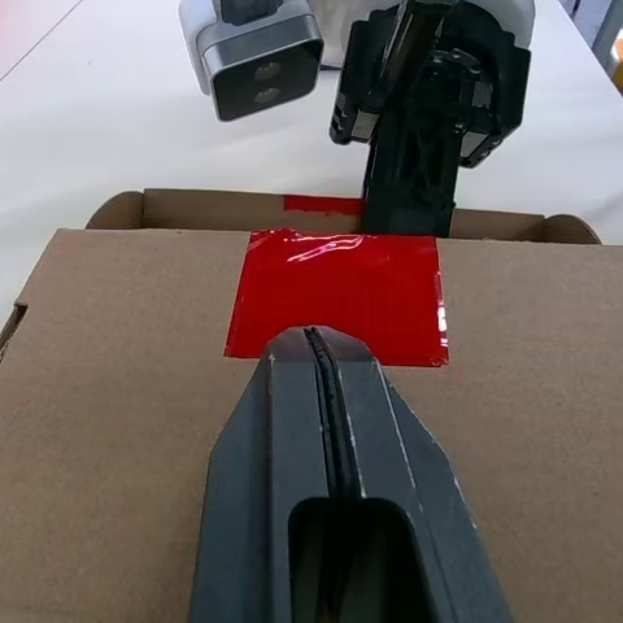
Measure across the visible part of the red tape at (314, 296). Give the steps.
True size ~ 4.7 cm
Edges: (238, 292), (443, 303)
Size in pixels = sqrt((443 - 238)**2 + (303 - 292)**2) = 205 px
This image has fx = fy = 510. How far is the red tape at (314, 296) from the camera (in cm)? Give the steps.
Distance = focal length * true size / size in pixels = 510 * 4.7 / 205 = 11.7 cm
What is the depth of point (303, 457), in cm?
6.0
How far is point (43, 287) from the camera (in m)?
0.13
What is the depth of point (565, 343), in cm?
10.8
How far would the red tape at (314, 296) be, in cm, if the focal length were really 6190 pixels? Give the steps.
Distance = focal length * true size / size in pixels = 6190 * 4.7 / 205 = 141.9 cm
